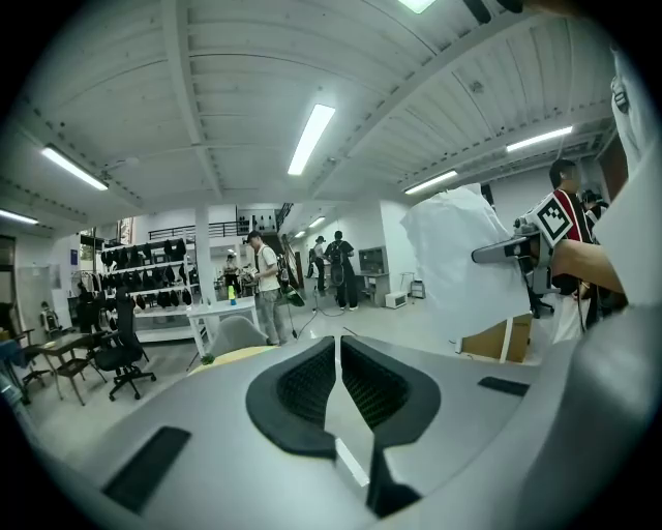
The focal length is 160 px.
Along the camera's viewing axis, point (344, 267) is 3.47 m out.
Along the camera's viewing axis, point (380, 242) is 3.42 m out.
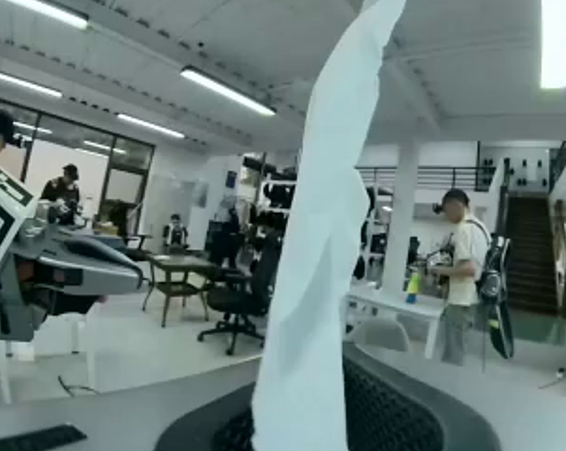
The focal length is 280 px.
Along the camera's viewing axis, point (382, 117) is 3.49 m out.
Along the camera's viewing axis, point (104, 51) is 2.95 m out.
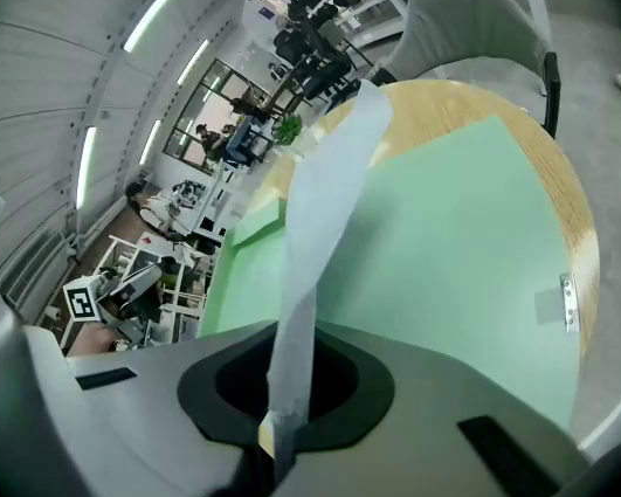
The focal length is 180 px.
Along the camera's viewing axis, point (254, 312) is 0.28 m out.
Along the camera's viewing axis, point (197, 304) is 2.67 m out.
